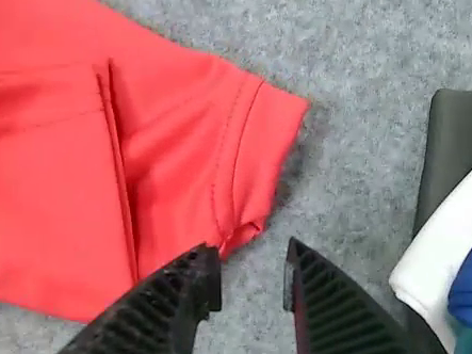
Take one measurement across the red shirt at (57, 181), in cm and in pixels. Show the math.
Real span ≈ 11.3 cm
Edge pixels: (14, 303), (117, 14)
Apparent span = √((117 − 14)² + (303 − 14)²) = 307 px
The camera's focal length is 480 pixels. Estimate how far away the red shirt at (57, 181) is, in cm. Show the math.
Depth = focal length × real span ÷ apparent span = 480 × 11.3 ÷ 307 = 17.7 cm
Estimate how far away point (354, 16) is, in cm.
21.5
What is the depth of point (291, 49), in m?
0.211
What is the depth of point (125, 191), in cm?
17.2
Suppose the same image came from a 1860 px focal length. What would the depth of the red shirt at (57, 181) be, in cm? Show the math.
Depth = focal length × real span ÷ apparent span = 1860 × 11.3 ÷ 307 = 68.5 cm
